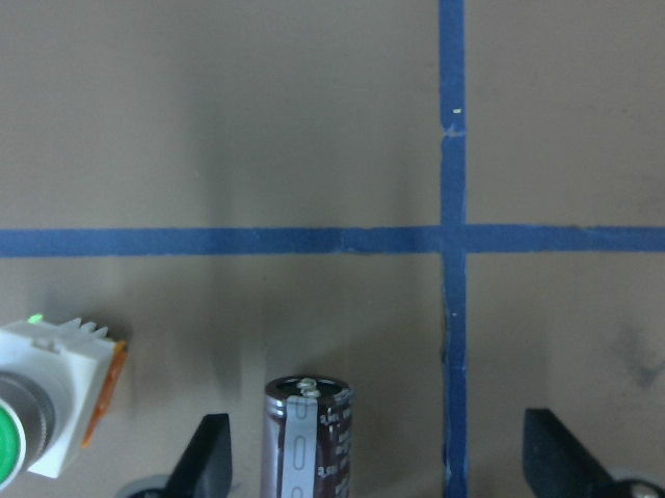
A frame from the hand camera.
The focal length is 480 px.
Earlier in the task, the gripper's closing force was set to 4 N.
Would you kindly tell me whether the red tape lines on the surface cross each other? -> The tape lines do cross each other, but they are blue rather than red.
Let me know the depth of the push button at (51, 405). Use mm. -> 126 mm
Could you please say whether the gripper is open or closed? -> It is open.
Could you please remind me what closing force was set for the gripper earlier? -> 4 N
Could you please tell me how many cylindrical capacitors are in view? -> There is one cylindrical capacitor in view.
